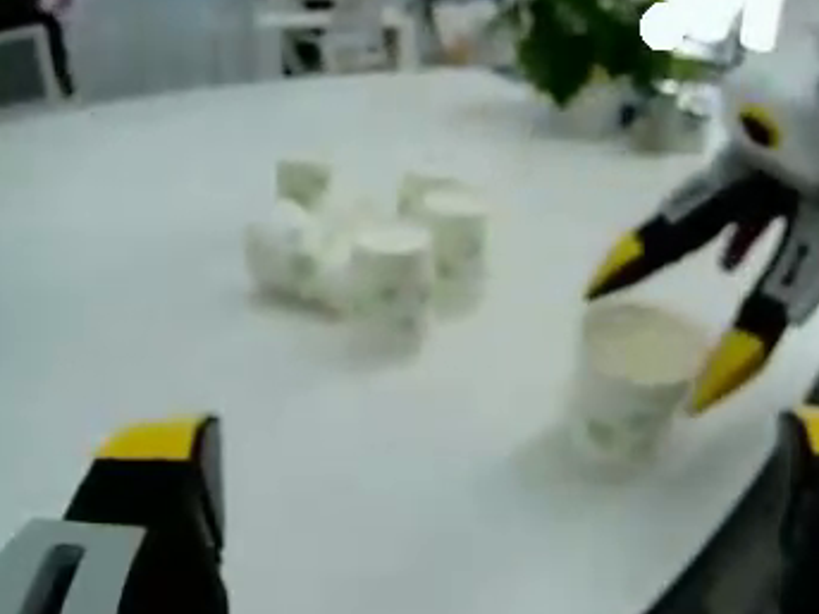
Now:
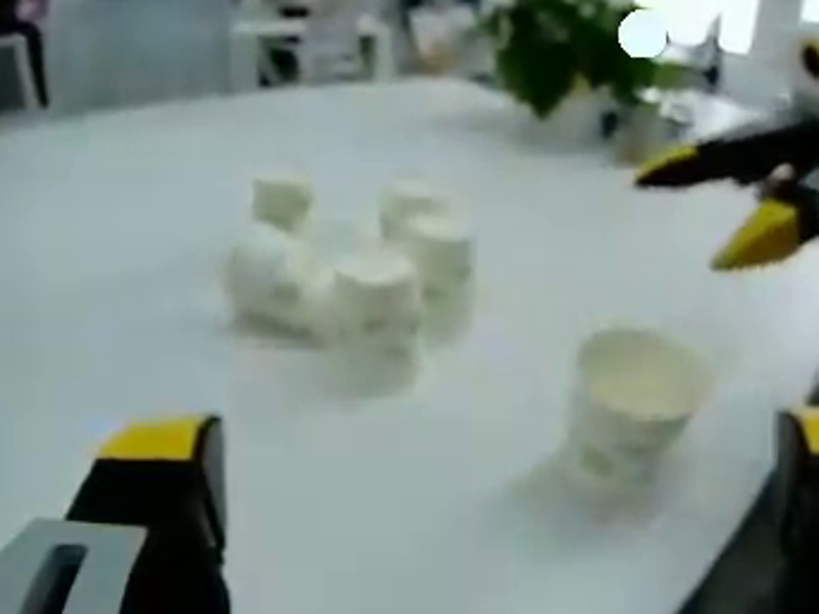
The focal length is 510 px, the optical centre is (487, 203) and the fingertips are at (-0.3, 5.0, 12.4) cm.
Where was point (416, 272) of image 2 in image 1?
[430, 245]
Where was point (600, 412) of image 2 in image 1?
[603, 381]
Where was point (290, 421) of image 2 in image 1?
[302, 391]
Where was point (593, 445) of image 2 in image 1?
[595, 415]
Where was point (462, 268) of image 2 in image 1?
[475, 243]
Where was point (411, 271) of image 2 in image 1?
[426, 243]
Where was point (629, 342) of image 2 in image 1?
[634, 316]
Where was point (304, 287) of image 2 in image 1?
[321, 262]
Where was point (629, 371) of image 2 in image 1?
[632, 339]
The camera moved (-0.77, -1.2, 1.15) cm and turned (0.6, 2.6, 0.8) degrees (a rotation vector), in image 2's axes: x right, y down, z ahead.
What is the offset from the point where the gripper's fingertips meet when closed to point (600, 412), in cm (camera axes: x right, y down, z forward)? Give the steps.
Match in image 1: (603, 381)
Lens distortion: too large to triangulate
Depth by eye ≈ 22.1 cm
Right of the camera ≈ 5.3 cm
Down from the camera ≈ 9.8 cm
Offset = (right, down, depth) - fingertips = (5.3, 9.8, 22.1) - (-0.3, 5.0, 12.4) = (5.6, 4.8, 9.7) cm
Between the fingers? no
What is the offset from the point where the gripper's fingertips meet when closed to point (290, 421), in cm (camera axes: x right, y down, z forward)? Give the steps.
Match in image 1: (302, 391)
Lens distortion: too large to triangulate
Depth by eye ≈ 27.5 cm
Right of the camera ≈ -12.1 cm
Down from the camera ≈ 13.4 cm
Offset = (right, down, depth) - fingertips = (-12.1, 13.4, 27.5) - (-0.3, 5.0, 12.4) = (-11.8, 8.4, 15.1) cm
Between the fingers? no
